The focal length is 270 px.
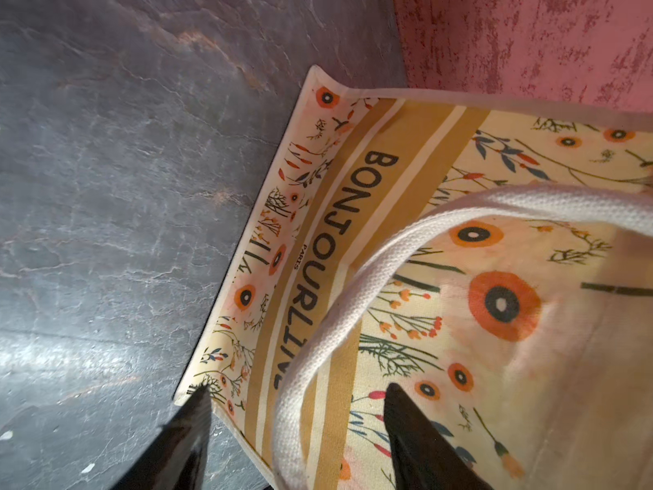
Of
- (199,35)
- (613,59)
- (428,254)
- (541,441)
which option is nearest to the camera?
(541,441)

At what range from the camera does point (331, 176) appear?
0.257 meters

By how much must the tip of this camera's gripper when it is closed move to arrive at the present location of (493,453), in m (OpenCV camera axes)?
(0.088, 0.041, 0.045)

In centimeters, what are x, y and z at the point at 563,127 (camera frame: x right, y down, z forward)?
(15.6, -7.3, 20.1)

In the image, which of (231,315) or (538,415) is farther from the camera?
(231,315)

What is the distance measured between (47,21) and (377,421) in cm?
27.7

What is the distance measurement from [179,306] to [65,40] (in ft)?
0.626

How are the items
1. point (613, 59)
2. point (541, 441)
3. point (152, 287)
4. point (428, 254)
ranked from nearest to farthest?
point (541, 441) → point (428, 254) → point (152, 287) → point (613, 59)

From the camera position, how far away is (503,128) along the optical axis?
212 mm

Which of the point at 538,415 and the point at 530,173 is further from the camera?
the point at 530,173

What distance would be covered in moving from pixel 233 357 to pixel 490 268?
9.08 inches

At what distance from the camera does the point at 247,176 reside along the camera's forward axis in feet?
0.869

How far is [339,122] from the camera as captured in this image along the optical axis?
0.970 ft

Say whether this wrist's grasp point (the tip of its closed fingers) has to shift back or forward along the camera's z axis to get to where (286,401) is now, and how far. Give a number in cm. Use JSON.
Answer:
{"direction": "forward", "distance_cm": 4.2}

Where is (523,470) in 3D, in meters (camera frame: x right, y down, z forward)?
(0.085, 0.092, 0.131)

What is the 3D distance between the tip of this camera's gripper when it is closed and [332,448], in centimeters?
11.8

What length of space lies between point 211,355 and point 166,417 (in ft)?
0.236

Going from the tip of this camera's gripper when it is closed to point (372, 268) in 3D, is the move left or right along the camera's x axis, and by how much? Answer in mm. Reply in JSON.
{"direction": "right", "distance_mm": 35}

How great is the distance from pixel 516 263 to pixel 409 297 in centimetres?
5.5

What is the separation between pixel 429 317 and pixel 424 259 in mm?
31

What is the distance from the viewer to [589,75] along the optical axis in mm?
407

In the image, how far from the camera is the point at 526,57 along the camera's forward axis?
1.372 ft

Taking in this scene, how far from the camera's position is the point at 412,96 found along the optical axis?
256 millimetres

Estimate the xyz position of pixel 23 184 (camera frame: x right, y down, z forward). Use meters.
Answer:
(-0.169, -0.032, 0.136)

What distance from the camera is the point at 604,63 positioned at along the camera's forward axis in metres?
0.387

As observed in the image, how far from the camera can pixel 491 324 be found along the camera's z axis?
0.148 metres

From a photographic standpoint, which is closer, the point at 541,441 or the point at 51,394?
the point at 541,441
